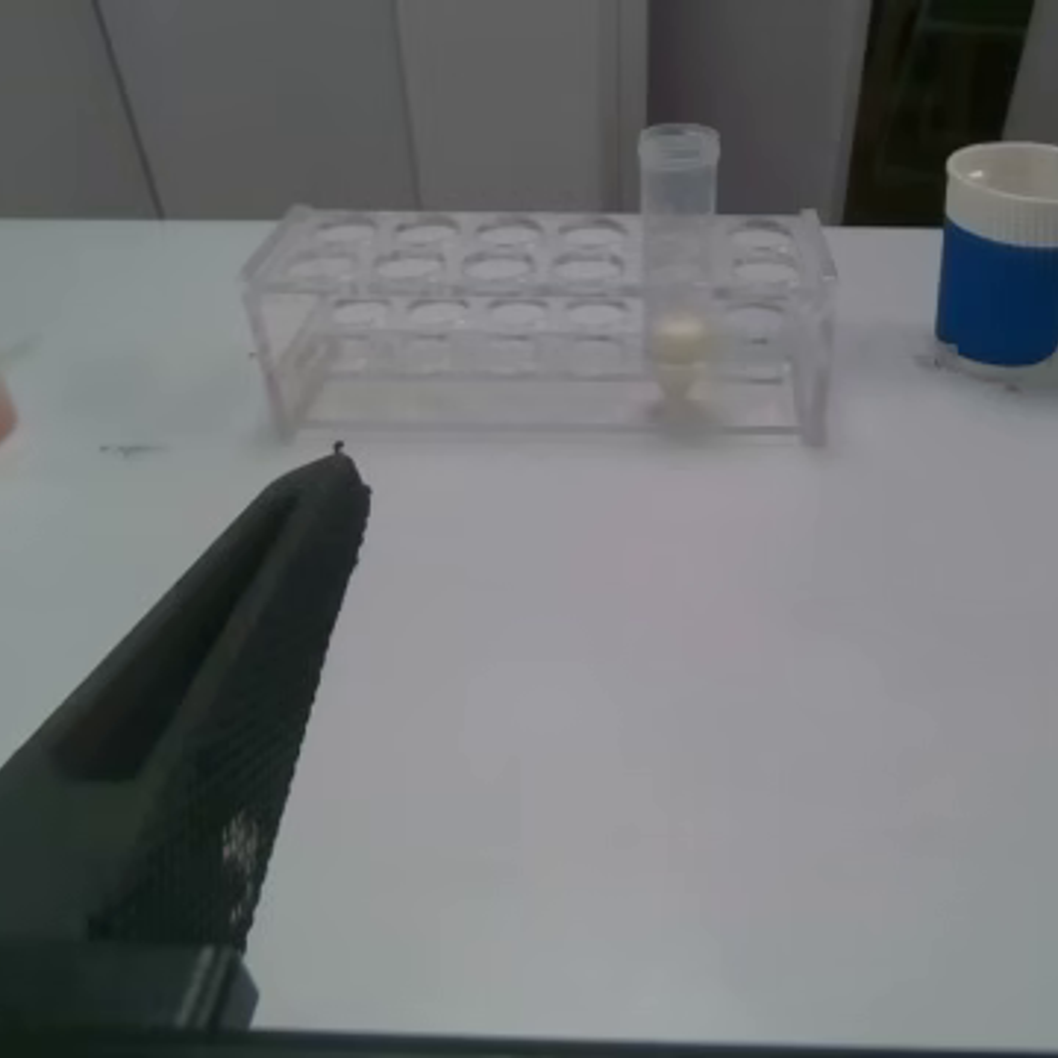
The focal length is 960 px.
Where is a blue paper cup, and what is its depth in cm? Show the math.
Position in the image: (1021, 265)
Endpoints: (1024, 365), (1039, 145)
Size in pixels = √((1039 - 1024)² + (365 - 145)²) = 221 px
Real size ≈ 10.2 cm
Distance from the camera = focal length · real size / size in pixels = 960 · 10.2 / 221 = 44.3 cm
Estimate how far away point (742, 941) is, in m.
0.24
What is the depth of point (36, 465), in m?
0.40
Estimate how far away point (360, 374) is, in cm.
43.3
